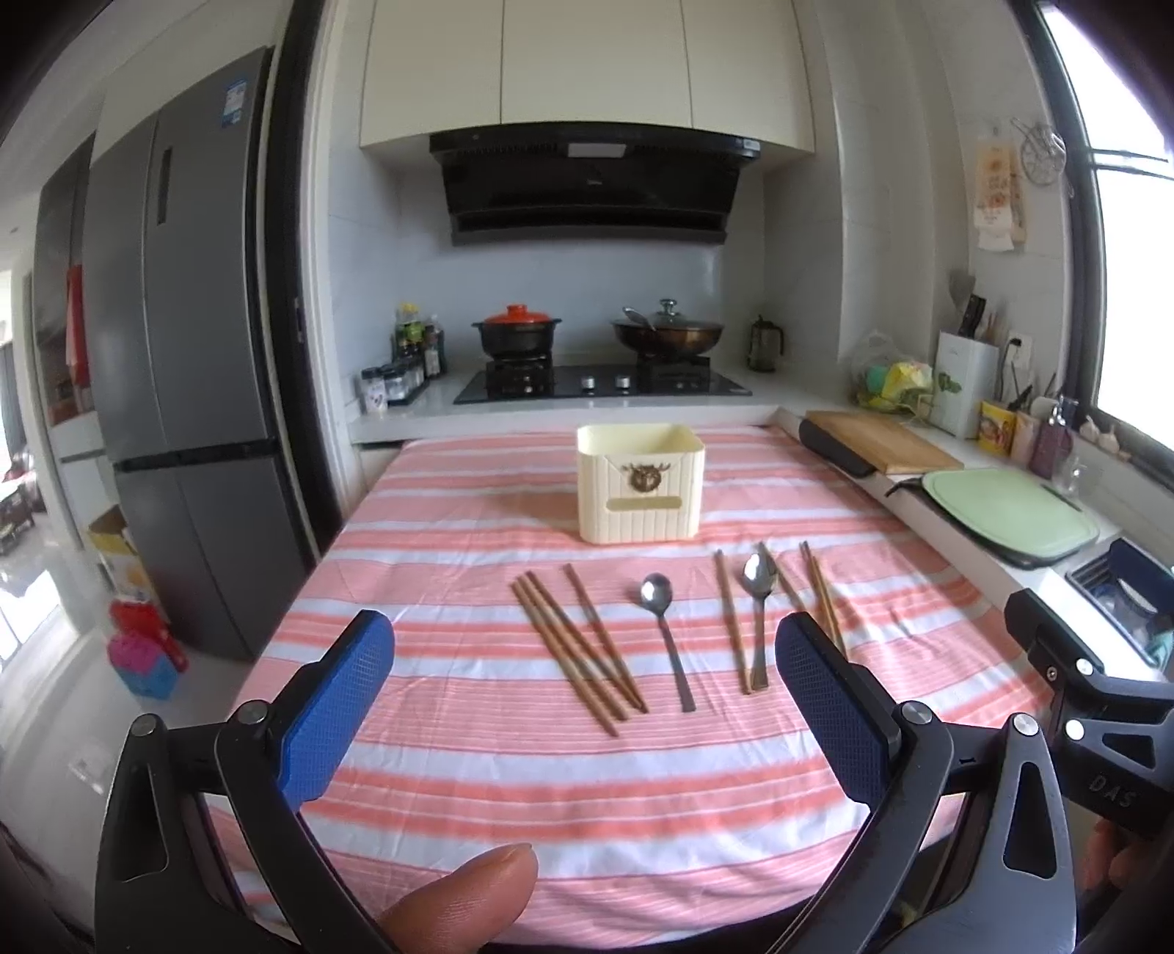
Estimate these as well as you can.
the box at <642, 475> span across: 15.7 cm
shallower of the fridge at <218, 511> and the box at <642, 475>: the box
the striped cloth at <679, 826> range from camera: 24.4 cm
